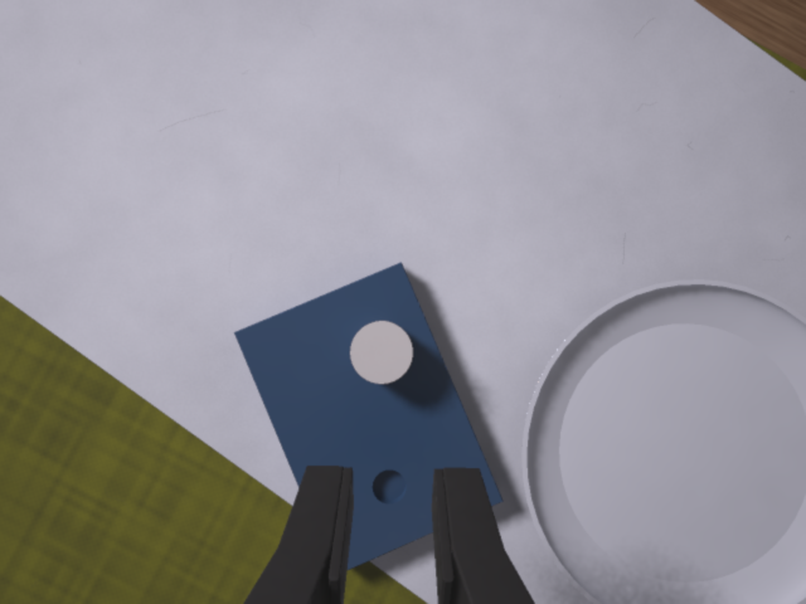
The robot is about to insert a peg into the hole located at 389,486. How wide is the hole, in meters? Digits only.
0.013
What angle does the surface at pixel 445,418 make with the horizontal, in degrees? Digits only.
0
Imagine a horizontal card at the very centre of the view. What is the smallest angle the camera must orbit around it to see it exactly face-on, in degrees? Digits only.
2
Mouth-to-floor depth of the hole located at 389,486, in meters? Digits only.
0.005
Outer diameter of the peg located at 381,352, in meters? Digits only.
0.023
